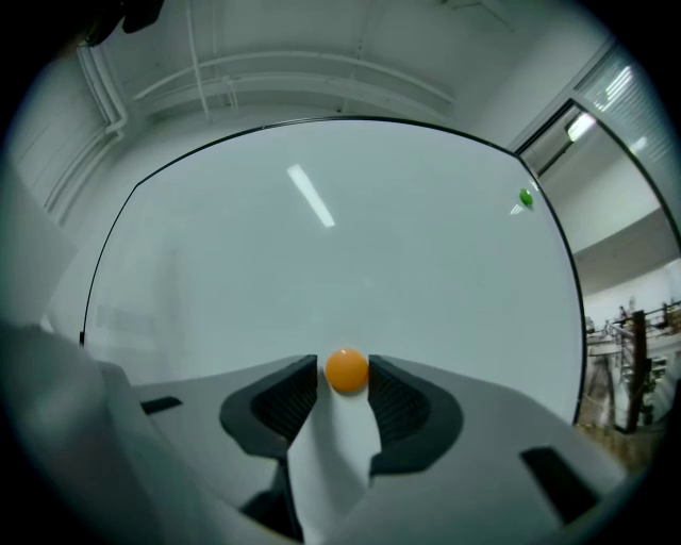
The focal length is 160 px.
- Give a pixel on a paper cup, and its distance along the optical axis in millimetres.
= not in view
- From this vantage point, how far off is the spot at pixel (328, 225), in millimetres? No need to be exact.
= 157
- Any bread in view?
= no
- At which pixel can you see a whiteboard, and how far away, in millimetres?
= (319, 257), 146 mm
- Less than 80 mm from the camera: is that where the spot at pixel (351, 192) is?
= no
